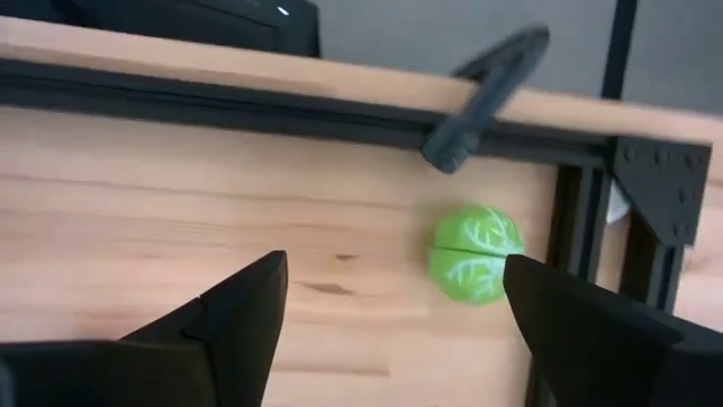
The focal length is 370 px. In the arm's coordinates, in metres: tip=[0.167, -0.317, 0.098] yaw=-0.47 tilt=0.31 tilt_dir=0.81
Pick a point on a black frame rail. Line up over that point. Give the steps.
Black frame rail: pixel (656, 167)
Spot straight below the gripper: (361, 227)
Error right in the picture ≈ 0.175 m
Error up in the picture ≈ 0.036 m
Picture right, in the arm's axes = (cos(yaw), sin(yaw)) = (cos(-0.47), sin(-0.47)) = (0.892, -0.453)
Picture up, in the arm's axes = (-sin(yaw), cos(yaw)) = (0.453, 0.892)
Move = error right × picture right + error up × picture up = 0.175 × (0.892, -0.453) + 0.036 × (0.453, 0.892) = (0.172, -0.047) m
New position = tip + move = (0.167, -0.317) + (0.172, -0.047) = (0.339, -0.364) m
Distance to move = √(0.172² + (-0.047)²) = 0.178 m
Lined up before moving (within 0.02 m)? 0.178 ≥ 0.02, so no
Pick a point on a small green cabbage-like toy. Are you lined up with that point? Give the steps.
Small green cabbage-like toy: pixel (478, 236)
Spot straight below the gripper: (361, 227)
Error right in the picture ≈ 0.056 m
Error up in the picture ≈ -0.001 m
Picture right, in the arm's axes = (cos(yaw), sin(yaw)) = (cos(-0.47), sin(-0.47)) = (0.892, -0.453)
Picture up, in the arm's axes = (-sin(yaw), cos(yaw)) = (0.453, 0.892)
Move = error right × picture right + error up × picture up = 0.056 × (0.892, -0.453) + (-0.001) × (0.453, 0.892) = (0.049, -0.026) m
New position = tip + move = (0.167, -0.317) + (0.049, -0.026) = (0.216, -0.343) m
Distance to move = √(0.049² + (-0.026)²) = 0.055 m
Lined up (within 0.02 m)? 0.055 ≥ 0.02, so no
